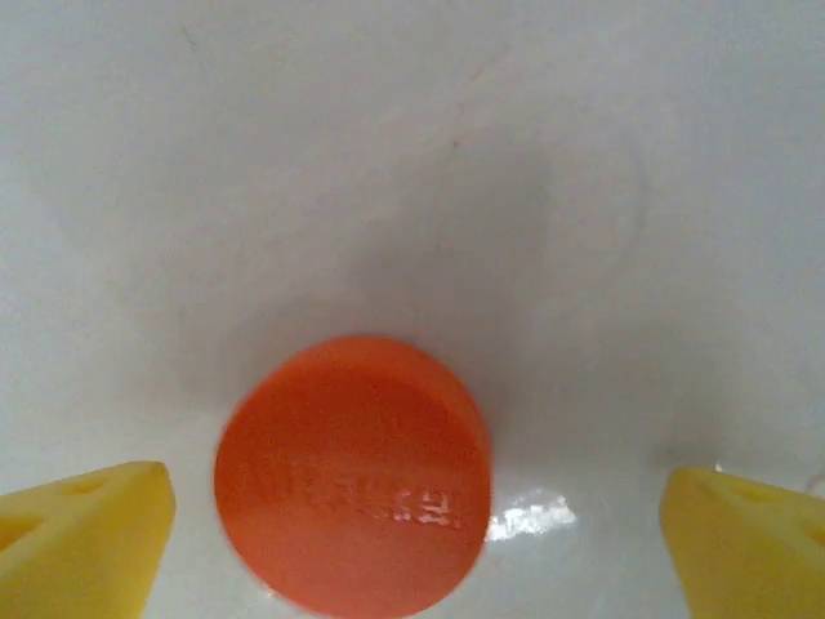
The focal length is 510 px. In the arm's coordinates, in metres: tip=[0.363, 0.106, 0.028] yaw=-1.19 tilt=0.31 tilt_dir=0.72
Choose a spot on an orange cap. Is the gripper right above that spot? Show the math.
Orange cap: pixel (352, 473)
Where the gripper would land: (417, 490)
Gap right in the picture ≈ -0.011 m
Gap up in the picture ≈ 0.005 m
Picture right, in the arm's axes = (cos(yaw), sin(yaw)) = (cos(-1.19), sin(-1.19)) = (0.372, -0.928)
Picture up, in the arm's axes = (-sin(yaw), cos(yaw)) = (0.928, 0.372)
Move = gap right · picture right + gap up · picture up = -0.011 · (0.372, -0.928) + 0.005 · (0.928, 0.372) = (0.001, 0.012) m
New position = tip + move = (0.363, 0.106) + (0.001, 0.012) = (0.364, 0.118) m
Length of the move = √(0.001² + 0.012²) = 0.012 m
Lined up (within 0.02 m)? 0.012 < 0.02, so yes
